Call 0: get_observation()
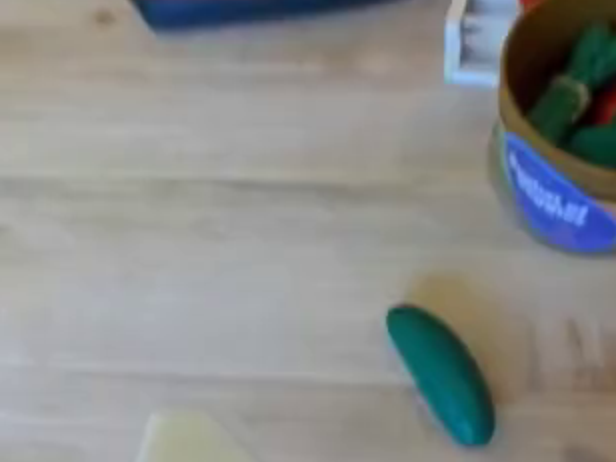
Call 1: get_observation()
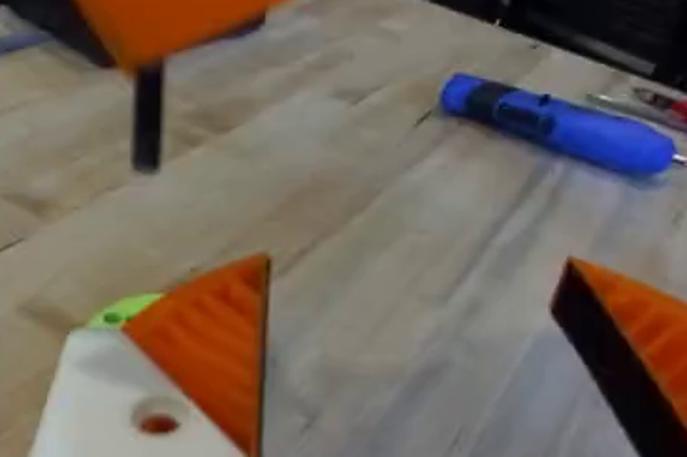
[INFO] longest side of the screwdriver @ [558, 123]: 21 cm
